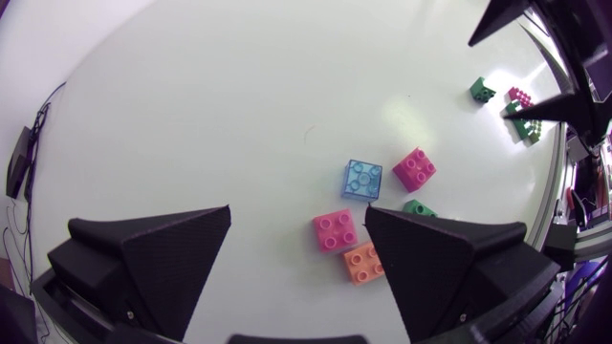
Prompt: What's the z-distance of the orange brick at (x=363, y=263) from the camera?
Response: About 15.6 cm.

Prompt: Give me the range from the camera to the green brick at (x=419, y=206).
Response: 16.8 cm, roughly.

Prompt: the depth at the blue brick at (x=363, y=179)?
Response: 18.3 cm or so.

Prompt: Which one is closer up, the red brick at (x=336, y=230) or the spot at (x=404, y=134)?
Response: That would be the red brick at (x=336, y=230).

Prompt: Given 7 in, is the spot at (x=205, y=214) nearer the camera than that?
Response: yes

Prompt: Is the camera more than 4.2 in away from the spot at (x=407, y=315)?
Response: no

